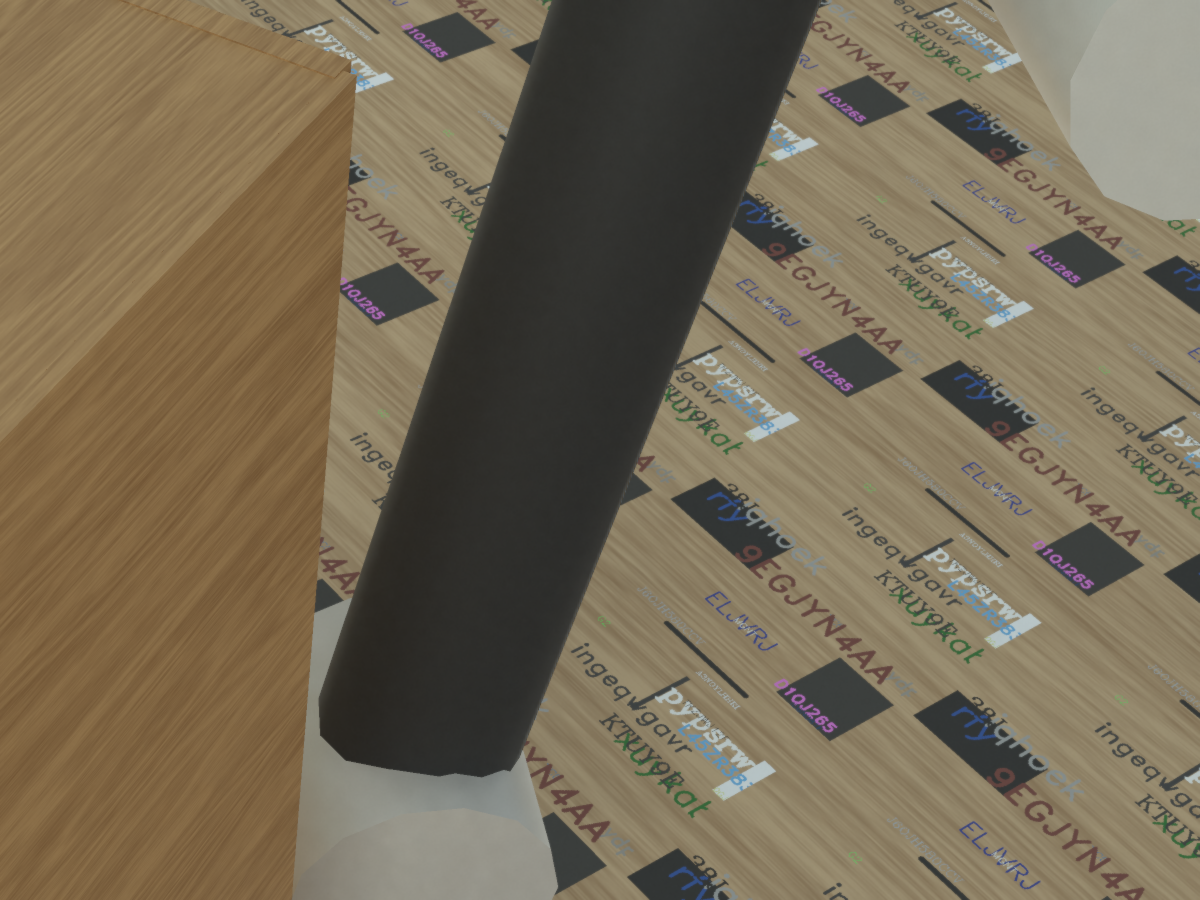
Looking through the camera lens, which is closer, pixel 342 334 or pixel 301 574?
pixel 301 574

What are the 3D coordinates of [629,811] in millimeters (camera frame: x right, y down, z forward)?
(12, 145, 1207)

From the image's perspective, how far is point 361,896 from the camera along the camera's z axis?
0.966 m

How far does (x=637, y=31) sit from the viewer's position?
78.9 cm

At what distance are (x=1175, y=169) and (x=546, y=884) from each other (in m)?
0.360

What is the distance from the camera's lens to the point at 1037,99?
162.7 centimetres

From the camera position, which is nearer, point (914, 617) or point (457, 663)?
point (457, 663)

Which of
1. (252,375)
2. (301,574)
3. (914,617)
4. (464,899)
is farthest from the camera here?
(914,617)

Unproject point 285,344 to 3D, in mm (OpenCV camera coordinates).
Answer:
(-73, -24, 696)

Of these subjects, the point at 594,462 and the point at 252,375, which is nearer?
the point at 252,375

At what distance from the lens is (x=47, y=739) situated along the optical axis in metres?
0.648

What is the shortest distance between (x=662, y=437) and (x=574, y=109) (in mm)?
579

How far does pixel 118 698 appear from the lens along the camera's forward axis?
0.679 metres

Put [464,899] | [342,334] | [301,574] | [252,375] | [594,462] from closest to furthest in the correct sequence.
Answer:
[252,375] < [301,574] < [594,462] < [464,899] < [342,334]

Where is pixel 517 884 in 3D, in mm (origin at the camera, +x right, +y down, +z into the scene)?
(-27, 141, 980)

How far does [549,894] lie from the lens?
3.238 feet

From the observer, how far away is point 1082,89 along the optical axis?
714 mm

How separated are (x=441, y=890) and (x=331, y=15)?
2.433ft

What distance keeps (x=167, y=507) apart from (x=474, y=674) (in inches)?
10.88

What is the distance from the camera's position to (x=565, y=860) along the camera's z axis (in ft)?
3.885

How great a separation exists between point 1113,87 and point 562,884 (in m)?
0.543

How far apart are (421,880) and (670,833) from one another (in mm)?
249

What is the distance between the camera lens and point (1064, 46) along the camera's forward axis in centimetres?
71.5
